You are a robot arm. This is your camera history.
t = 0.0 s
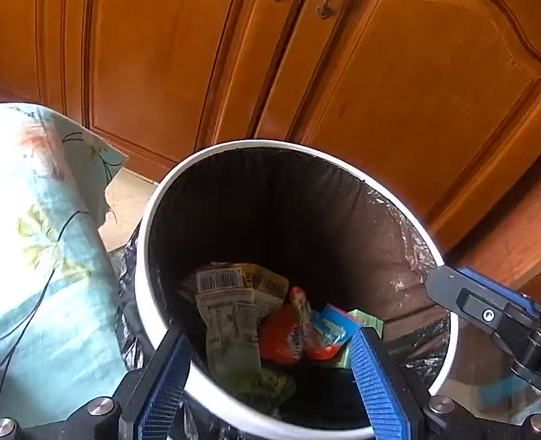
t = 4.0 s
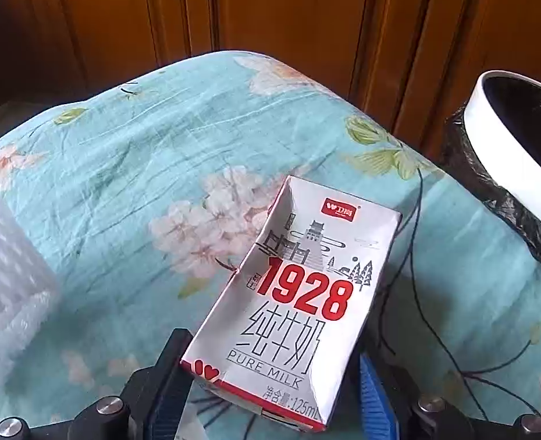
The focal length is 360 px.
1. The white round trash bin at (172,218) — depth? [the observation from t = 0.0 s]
About 20.8 centimetres from the camera.
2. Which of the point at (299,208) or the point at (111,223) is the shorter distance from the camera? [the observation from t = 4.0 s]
Going with the point at (299,208).
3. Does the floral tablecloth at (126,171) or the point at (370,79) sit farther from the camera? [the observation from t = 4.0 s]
The point at (370,79), I'd say.
